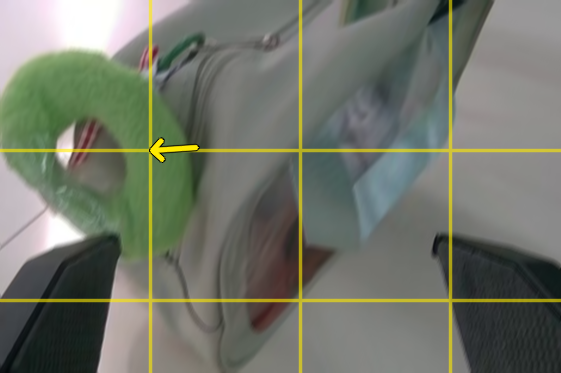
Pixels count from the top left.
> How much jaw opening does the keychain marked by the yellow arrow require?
Approx. 0.080 m
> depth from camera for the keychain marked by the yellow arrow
Approx. 0.163 m
